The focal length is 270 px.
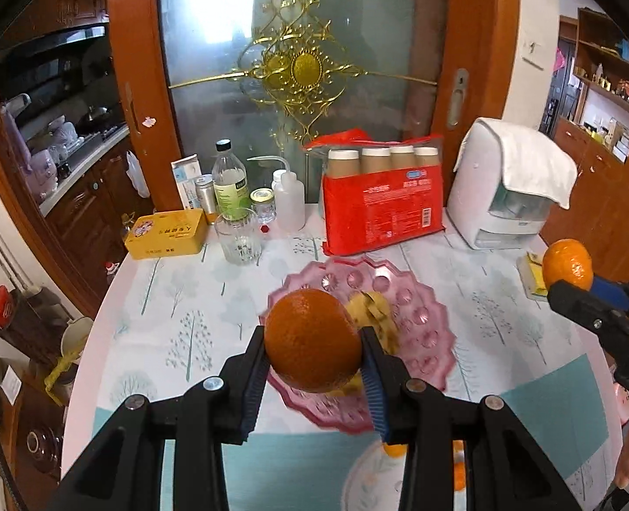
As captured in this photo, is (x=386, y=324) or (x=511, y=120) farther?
(x=511, y=120)

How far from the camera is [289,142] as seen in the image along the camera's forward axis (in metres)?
0.589

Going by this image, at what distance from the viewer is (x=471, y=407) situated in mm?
63

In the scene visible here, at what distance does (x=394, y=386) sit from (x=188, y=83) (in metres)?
0.632

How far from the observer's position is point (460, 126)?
1.750 ft

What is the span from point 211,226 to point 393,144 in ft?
1.434

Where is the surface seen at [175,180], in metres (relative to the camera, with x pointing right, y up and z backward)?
(-0.324, 0.178, -0.554)

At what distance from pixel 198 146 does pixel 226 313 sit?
399 mm

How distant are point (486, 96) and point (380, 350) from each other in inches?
26.02

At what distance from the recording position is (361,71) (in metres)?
0.469

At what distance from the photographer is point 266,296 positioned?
463 mm

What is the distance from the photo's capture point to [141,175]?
1.462 metres

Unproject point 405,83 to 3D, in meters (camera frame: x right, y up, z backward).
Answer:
(0.206, 0.390, -0.493)

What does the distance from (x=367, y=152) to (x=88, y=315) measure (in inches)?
56.88

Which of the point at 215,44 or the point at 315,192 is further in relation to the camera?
the point at 315,192

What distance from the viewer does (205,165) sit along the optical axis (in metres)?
0.589

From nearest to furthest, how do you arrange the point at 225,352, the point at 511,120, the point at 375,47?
the point at 225,352 → the point at 375,47 → the point at 511,120

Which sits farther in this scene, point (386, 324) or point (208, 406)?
point (386, 324)

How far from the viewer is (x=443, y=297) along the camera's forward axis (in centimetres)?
46.5

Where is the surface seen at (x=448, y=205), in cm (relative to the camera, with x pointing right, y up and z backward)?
(33.8, 13.0, -61.5)

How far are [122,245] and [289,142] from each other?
140.0cm

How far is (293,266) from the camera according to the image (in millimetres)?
513

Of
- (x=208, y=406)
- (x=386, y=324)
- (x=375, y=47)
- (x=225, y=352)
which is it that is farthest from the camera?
(x=375, y=47)
